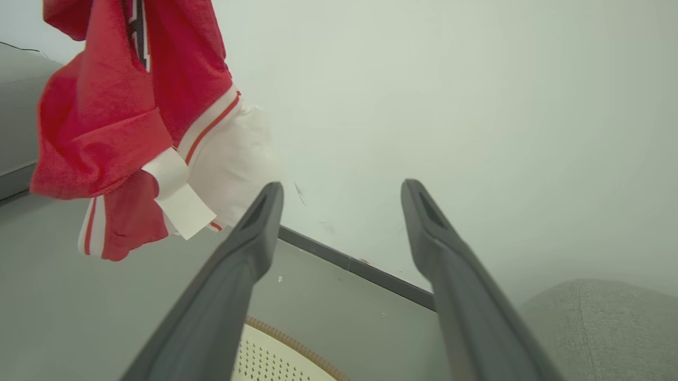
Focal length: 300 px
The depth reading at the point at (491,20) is 387 millimetres.
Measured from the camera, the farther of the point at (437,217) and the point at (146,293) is the point at (146,293).
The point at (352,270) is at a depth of 741 millimetres.
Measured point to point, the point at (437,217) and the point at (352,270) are 683 millimetres apart.
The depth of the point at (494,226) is 523 millimetres.
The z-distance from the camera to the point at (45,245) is 701 millimetres.
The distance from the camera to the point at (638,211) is 413 millimetres.
